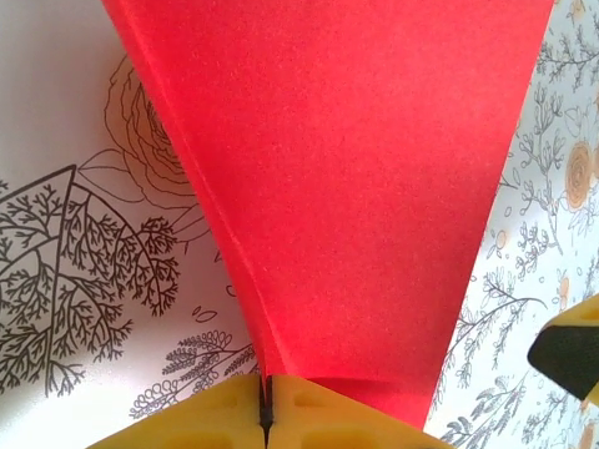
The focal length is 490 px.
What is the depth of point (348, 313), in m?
0.12
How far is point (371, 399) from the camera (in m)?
0.14
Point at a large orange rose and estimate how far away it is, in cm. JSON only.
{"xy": [134, 126], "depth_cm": 10.6}
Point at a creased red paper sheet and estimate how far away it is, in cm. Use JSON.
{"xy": [336, 92], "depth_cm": 9.2}
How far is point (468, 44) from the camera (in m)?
0.09
